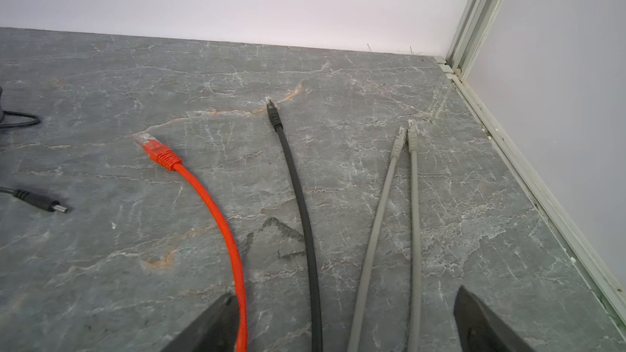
1. Whether the black power lead near (317, 327) is to the gripper's right.
No.
2. In the image, to point at the black power lead near (317, 327), up or down for the end effector?
down
3. Advance the TCP 2.3 inches along its approach direction: would it remain short of the black power lead near (317, 327)?
No.
